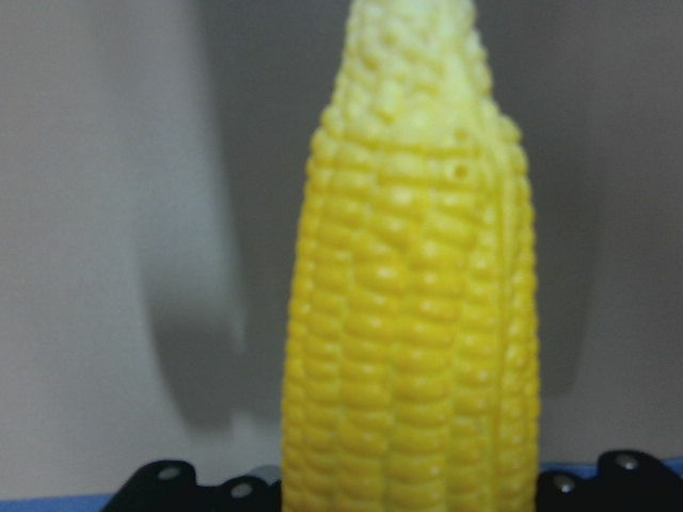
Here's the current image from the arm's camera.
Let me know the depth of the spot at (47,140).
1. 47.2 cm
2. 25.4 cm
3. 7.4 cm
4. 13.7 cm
4. 13.7 cm
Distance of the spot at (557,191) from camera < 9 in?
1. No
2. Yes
2. Yes
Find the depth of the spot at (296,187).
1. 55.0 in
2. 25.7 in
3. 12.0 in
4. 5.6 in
4. 5.6 in
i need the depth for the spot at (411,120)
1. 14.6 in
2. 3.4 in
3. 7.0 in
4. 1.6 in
2. 3.4 in
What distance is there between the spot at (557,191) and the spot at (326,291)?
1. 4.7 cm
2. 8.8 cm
2. 8.8 cm
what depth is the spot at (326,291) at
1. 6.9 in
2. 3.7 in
2. 3.7 in
